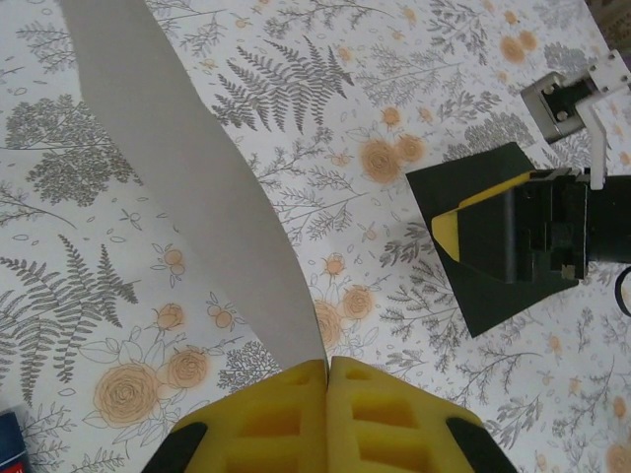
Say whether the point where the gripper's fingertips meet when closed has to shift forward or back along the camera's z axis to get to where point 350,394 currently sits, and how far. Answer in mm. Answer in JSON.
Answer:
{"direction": "back", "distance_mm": 21}

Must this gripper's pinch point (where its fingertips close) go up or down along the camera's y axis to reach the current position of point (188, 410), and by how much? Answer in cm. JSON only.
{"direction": "down", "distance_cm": 8.9}

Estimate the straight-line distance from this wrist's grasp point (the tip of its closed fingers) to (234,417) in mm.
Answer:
32

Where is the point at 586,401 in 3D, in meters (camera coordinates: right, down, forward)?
(0.281, 0.173, 0.400)

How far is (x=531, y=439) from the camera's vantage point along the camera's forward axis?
365mm

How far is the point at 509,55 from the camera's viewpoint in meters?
0.496

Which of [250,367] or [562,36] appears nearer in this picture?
[250,367]

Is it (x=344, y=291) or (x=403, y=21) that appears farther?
(x=403, y=21)

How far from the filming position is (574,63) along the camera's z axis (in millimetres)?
543

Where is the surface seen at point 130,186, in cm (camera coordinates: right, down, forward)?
(-14.5, -3.9, 29.4)

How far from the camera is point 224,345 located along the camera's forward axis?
291 millimetres

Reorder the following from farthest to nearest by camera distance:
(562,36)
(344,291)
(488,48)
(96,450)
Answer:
(562,36) → (488,48) → (344,291) → (96,450)

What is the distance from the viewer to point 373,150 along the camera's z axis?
1.257 ft

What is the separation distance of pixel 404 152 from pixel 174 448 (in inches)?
14.78

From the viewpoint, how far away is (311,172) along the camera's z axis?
1.157 feet

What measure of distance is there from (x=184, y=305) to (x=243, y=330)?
0.157 ft

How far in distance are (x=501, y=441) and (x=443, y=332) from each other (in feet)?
0.374

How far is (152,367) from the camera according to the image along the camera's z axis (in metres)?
0.271

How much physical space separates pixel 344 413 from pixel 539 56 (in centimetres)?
60.9

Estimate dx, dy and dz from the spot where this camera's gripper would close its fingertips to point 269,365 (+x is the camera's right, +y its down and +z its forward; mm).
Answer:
(-40, 65, 205)

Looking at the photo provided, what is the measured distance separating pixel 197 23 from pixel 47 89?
0.460ft

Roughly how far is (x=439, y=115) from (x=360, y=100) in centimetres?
9.7

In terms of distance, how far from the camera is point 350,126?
38.1cm

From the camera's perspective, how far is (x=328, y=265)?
1.104 ft

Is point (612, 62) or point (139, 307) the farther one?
point (139, 307)

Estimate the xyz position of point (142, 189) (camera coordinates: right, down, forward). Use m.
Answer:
(-0.136, -0.037, 0.296)

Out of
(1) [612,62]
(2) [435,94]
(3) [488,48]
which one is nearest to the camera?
(1) [612,62]
